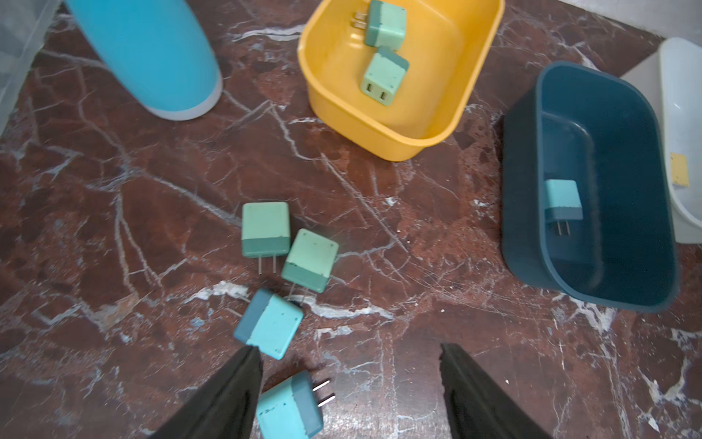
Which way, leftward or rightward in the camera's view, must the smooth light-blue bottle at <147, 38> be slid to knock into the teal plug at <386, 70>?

rightward

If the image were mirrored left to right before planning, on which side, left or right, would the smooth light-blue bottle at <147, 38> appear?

right

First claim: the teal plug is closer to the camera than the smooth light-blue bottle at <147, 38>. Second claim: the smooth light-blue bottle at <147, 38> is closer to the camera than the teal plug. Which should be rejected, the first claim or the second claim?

the first claim

